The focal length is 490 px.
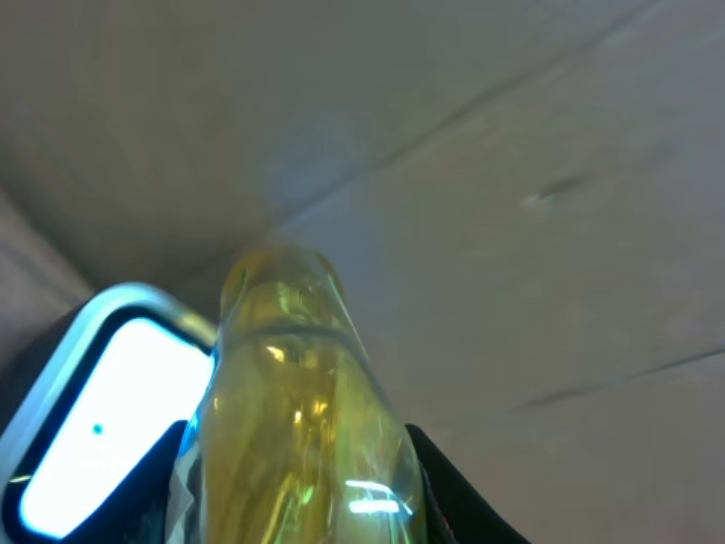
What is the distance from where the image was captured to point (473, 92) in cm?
18.2

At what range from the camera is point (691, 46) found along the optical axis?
0.537ft

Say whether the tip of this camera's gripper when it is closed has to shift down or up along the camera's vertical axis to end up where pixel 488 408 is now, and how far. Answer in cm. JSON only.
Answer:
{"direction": "down", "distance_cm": 3.5}

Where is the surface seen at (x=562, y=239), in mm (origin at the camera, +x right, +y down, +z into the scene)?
(79, -13, 204)

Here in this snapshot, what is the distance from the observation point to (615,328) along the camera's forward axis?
0.720 feet

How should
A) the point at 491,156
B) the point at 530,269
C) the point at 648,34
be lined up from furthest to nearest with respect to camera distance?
the point at 530,269, the point at 491,156, the point at 648,34

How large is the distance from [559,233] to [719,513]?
176 mm

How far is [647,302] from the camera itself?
0.21m

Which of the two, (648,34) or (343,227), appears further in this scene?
(343,227)

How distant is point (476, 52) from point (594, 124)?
4.9 centimetres

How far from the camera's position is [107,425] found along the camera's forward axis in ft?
0.51

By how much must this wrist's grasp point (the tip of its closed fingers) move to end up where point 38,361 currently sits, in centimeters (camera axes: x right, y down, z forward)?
(-10.3, -0.3, 6.6)

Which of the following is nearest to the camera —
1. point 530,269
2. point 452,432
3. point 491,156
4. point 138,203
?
point 491,156

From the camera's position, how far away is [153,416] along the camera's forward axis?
0.17 metres

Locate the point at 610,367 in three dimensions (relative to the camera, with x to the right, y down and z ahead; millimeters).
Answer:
(109, 43, 230)

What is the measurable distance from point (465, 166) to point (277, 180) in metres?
0.08

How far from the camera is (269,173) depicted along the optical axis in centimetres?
21.4

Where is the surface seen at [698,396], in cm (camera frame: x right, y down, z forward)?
(14.5, 5.4, 22.9)

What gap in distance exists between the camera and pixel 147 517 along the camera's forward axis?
0.06 metres

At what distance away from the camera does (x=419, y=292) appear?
9.03 inches

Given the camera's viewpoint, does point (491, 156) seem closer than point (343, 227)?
Yes

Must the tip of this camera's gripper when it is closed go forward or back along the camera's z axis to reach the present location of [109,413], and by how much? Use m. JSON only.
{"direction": "forward", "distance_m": 0.063}

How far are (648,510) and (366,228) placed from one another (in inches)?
8.28

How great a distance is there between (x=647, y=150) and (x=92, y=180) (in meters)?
0.24

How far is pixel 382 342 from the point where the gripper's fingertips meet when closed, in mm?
156

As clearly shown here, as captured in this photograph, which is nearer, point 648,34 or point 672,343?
point 648,34

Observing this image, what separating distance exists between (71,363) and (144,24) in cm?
13.8
